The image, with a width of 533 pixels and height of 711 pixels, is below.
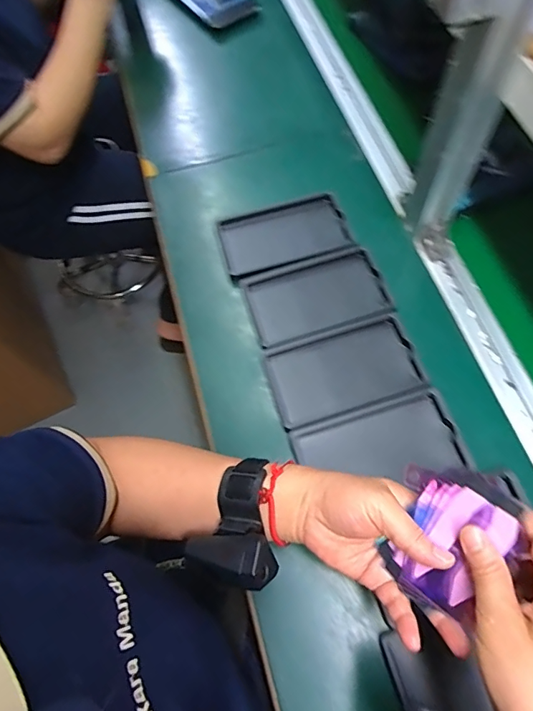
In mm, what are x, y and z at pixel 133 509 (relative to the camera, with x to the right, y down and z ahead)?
(-110, 127, 373)

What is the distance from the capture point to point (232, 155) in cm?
62.8

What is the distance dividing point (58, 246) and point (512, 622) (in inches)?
37.89

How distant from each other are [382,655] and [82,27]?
0.870m

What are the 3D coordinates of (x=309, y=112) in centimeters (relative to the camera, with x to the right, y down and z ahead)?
(6.2, -34.9, 64.9)

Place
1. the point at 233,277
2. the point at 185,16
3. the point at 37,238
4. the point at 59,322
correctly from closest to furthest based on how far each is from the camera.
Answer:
the point at 233,277
the point at 185,16
the point at 37,238
the point at 59,322

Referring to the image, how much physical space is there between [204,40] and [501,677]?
872 millimetres

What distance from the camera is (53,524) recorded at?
0.843 ft

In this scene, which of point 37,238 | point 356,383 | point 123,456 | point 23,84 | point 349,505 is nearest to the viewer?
point 349,505

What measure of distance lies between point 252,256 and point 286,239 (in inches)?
1.91

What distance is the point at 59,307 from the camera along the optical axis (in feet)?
4.226

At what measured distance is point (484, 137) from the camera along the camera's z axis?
0.427m

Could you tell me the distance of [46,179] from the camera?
2.584ft

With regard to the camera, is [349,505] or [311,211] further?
[311,211]

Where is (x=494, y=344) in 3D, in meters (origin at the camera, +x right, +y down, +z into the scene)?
(0.253, -0.012, 0.501)

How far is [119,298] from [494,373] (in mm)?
1041

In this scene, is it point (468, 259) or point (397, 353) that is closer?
point (397, 353)

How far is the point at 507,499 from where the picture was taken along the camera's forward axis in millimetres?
290

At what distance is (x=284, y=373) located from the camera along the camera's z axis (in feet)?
1.590

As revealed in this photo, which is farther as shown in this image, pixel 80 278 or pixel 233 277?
pixel 80 278

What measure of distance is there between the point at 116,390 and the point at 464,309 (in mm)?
993

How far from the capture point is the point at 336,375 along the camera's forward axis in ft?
1.561

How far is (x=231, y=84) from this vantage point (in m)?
0.706
